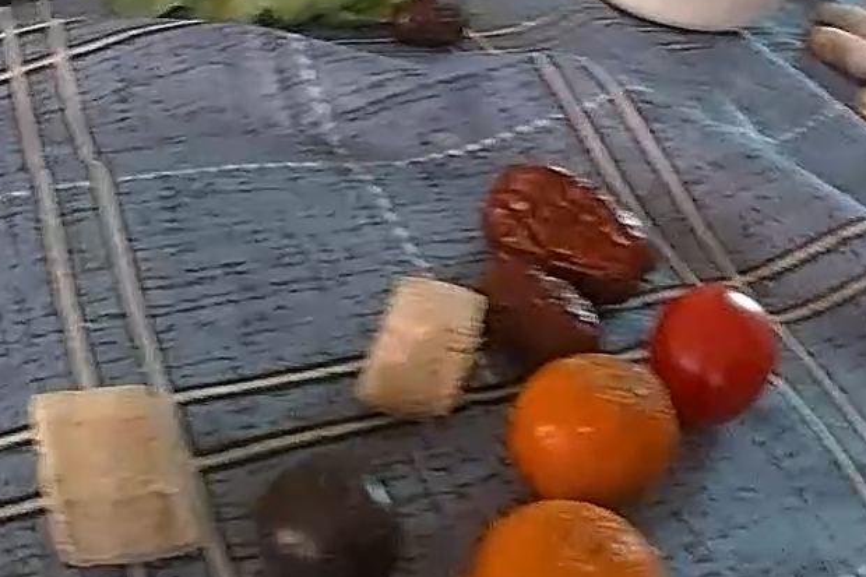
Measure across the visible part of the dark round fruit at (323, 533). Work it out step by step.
True size ≈ 2.4 cm
Edge pixels: (262, 566), (388, 499)
Size in pixels = √((388 − 262)² + (566 − 499)²) = 143 px
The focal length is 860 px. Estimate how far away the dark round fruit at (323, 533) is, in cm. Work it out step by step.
Depth = focal length × true size ÷ size in pixels = 860 × 2.4 ÷ 143 = 14.4 cm
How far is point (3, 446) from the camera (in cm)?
15.9
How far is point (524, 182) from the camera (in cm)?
20.3
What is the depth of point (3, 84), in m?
0.231
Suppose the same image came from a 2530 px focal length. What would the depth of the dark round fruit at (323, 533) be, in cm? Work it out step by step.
Depth = focal length × true size ÷ size in pixels = 2530 × 2.4 ÷ 143 = 42.5 cm
